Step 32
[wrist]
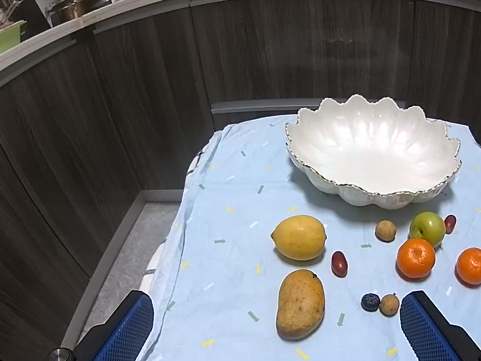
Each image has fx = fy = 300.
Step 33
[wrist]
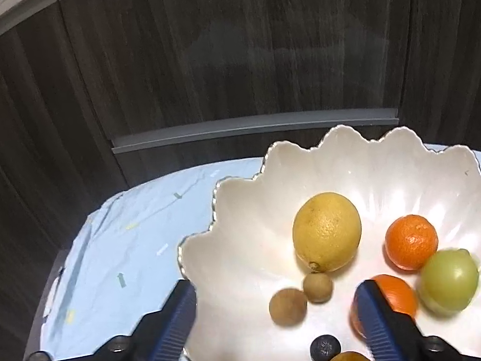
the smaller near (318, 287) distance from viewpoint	208 mm
